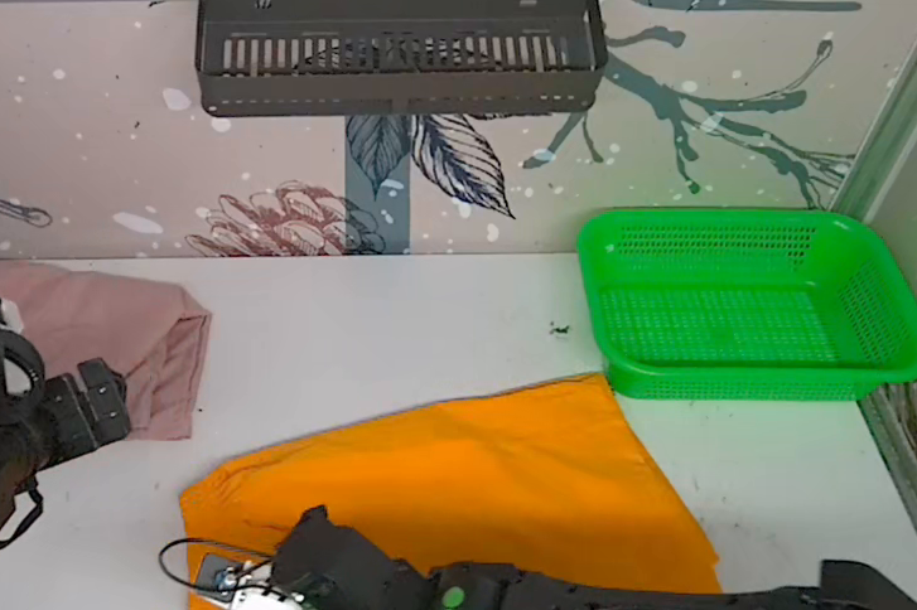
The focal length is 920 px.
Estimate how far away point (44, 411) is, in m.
0.702
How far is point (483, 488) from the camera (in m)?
0.977
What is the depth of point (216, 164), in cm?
113.2
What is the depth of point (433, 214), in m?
1.217
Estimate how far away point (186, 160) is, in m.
1.149
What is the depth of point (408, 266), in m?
1.256
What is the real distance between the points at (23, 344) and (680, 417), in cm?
75.7
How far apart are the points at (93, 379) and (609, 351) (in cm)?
58.3
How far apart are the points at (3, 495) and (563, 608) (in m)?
0.353
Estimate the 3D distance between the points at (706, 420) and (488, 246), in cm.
36.0
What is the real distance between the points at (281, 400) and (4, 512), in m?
0.514
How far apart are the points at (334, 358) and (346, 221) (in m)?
0.211
